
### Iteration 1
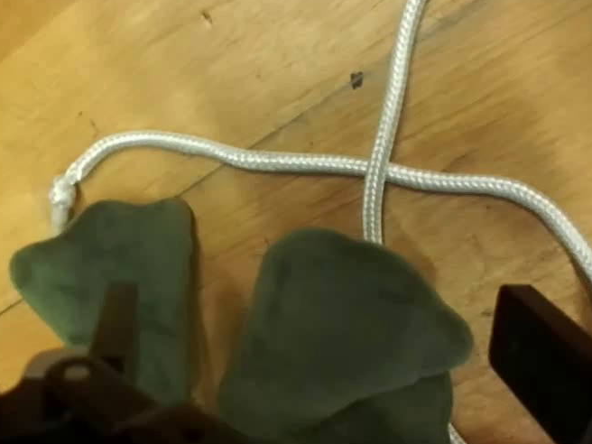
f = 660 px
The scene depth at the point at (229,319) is 24 cm.

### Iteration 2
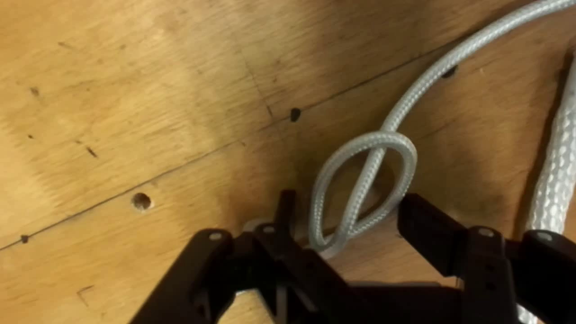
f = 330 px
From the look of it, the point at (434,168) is 16 cm from the camera.

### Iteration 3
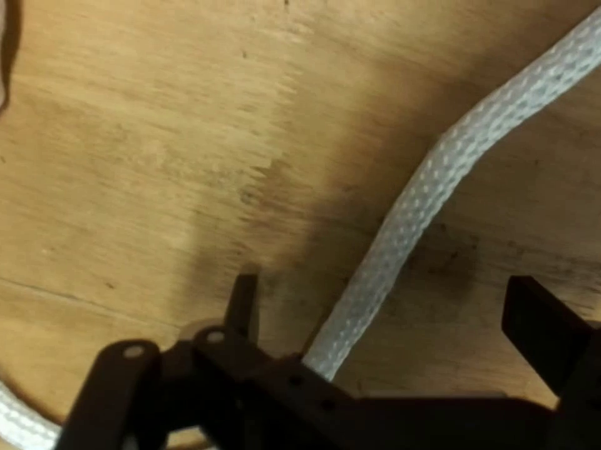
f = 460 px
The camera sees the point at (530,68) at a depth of 14 cm.
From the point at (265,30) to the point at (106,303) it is 12 cm.

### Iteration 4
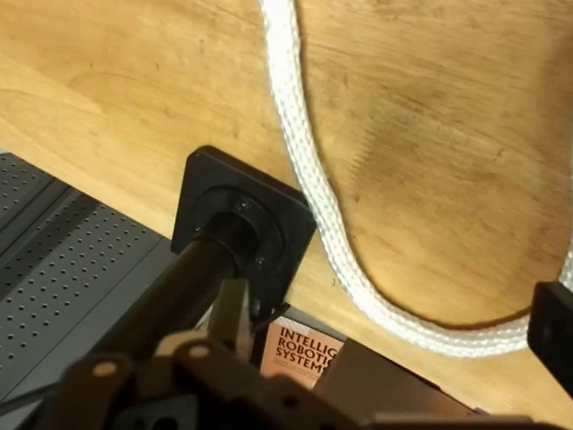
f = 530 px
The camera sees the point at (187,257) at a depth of 26 cm.
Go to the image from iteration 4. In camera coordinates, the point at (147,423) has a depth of 11 cm.
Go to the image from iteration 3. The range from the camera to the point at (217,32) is 15 cm.

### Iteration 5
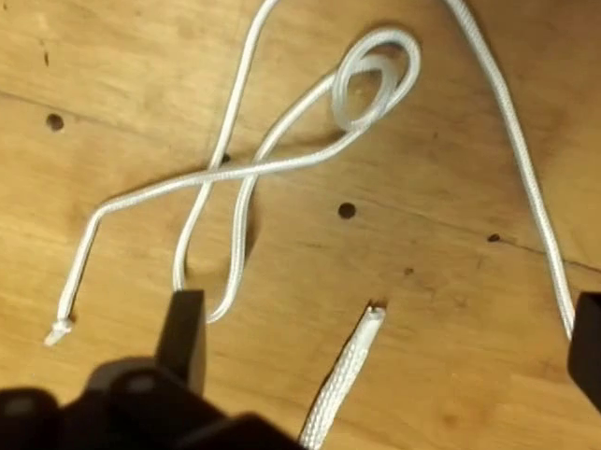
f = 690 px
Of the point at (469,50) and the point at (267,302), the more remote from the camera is the point at (267,302).
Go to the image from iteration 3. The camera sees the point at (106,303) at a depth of 18 cm.
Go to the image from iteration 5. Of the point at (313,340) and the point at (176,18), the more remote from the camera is the point at (313,340).
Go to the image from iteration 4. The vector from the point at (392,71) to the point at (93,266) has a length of 90 cm.
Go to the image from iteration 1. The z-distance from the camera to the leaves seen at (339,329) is 21 cm.
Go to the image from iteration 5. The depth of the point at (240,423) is 10 cm.
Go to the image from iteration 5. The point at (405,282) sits 38 cm from the camera.
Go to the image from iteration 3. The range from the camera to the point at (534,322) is 14 cm.
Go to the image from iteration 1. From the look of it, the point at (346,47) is 22 cm from the camera.
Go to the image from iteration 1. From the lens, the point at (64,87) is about 23 cm away.
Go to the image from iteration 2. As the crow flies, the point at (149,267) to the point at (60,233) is 5 cm.
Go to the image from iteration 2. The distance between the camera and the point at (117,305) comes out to 19 cm.
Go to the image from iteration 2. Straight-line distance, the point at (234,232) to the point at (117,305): 8 cm.
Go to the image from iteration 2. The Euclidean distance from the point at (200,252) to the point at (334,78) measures 9 cm.
